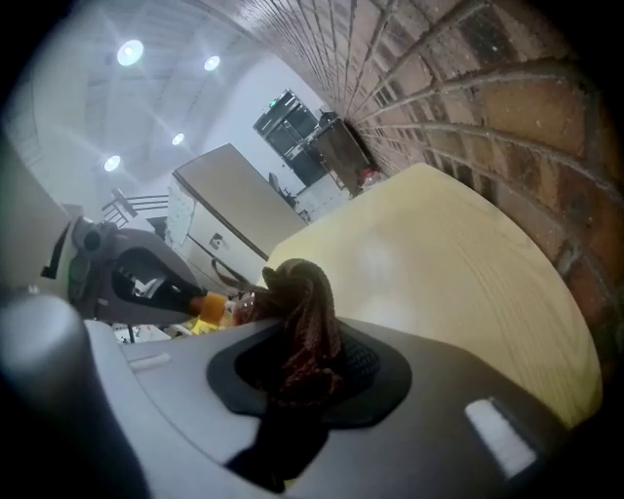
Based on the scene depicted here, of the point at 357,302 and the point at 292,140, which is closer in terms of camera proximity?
the point at 357,302

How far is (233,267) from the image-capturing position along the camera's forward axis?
2.010m

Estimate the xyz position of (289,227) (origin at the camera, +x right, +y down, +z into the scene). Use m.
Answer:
(-0.335, -0.228, 2.053)

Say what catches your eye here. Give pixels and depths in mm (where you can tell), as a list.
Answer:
- orange cap [207,304]
- cloth [304,313]: 83 mm

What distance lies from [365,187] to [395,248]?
1.308 metres

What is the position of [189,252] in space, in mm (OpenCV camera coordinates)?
(-2120, 160, 2101)

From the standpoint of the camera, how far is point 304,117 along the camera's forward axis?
12.529 ft

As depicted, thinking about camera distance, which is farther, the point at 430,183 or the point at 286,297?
the point at 430,183

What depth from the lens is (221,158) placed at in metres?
1.523

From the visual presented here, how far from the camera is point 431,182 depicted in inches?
9.76

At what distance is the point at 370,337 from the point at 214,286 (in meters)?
3.510

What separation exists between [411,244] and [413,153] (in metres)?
0.361

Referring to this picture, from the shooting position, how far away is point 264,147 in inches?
171.71

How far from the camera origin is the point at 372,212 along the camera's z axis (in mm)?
322

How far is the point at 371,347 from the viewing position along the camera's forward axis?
0.197 ft

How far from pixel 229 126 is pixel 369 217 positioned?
6058mm

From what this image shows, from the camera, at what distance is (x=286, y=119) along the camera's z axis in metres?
3.907

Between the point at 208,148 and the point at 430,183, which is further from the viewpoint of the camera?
the point at 208,148
